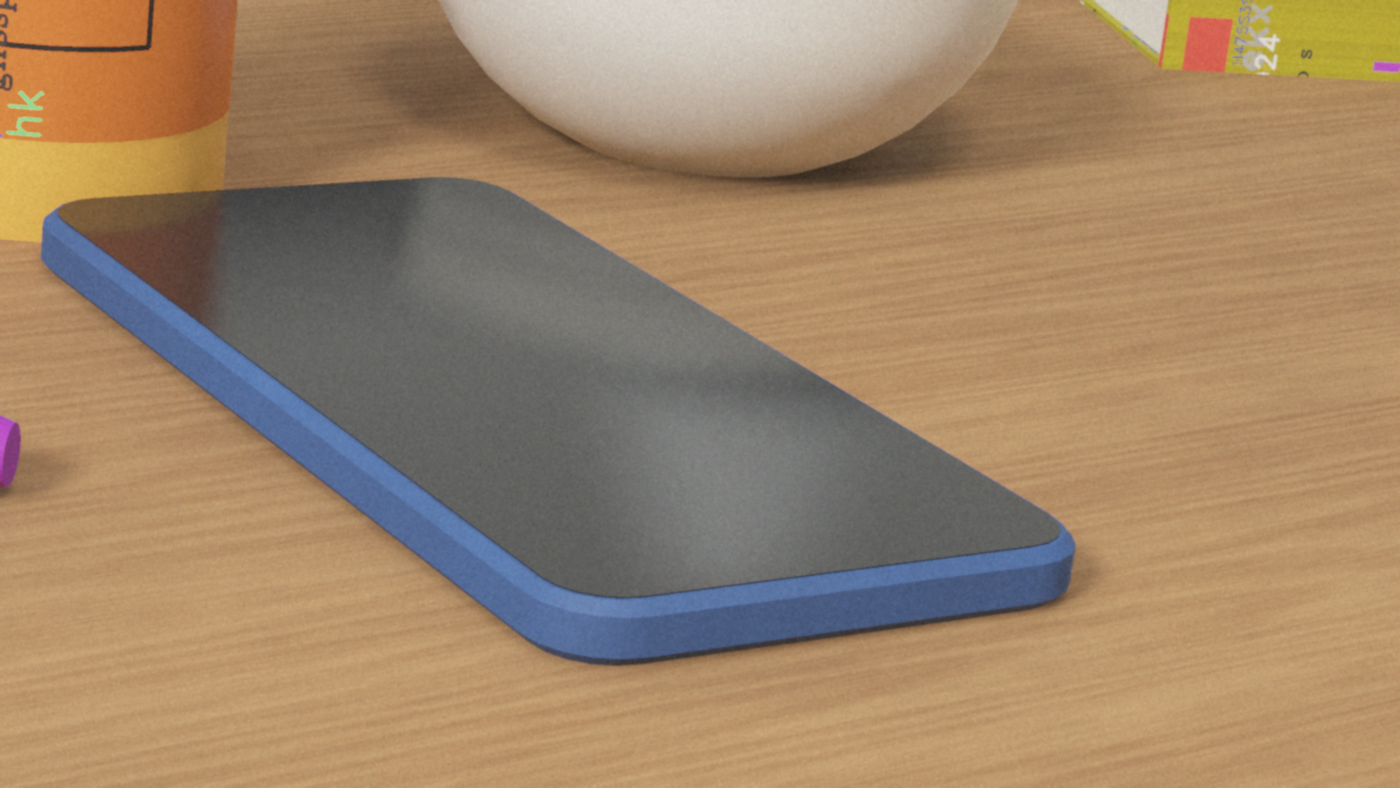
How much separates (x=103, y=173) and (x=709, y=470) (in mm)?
127

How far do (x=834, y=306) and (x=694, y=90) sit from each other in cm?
5.0

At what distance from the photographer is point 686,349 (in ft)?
1.737

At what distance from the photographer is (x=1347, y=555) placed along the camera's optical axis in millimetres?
507

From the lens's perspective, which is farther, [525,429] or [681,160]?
[681,160]

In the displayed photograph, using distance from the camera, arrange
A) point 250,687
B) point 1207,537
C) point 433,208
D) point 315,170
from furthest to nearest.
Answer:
1. point 315,170
2. point 433,208
3. point 1207,537
4. point 250,687

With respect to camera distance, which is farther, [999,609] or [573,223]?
[573,223]

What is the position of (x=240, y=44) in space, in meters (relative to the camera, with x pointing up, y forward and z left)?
(0.061, 0.687, 0.080)

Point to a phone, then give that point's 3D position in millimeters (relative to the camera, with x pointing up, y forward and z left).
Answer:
(555, 420), at (-3, 497, 18)

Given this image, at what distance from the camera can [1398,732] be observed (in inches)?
17.84

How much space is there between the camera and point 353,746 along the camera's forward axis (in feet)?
1.371

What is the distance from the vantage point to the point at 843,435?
19.83 inches

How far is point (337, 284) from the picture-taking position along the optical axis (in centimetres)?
53.9

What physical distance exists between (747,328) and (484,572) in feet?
0.400

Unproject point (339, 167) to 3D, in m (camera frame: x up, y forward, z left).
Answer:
(0.036, 0.622, 0.057)

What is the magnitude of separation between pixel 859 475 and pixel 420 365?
0.201ft

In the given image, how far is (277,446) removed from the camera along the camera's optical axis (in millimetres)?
499

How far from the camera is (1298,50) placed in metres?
0.751
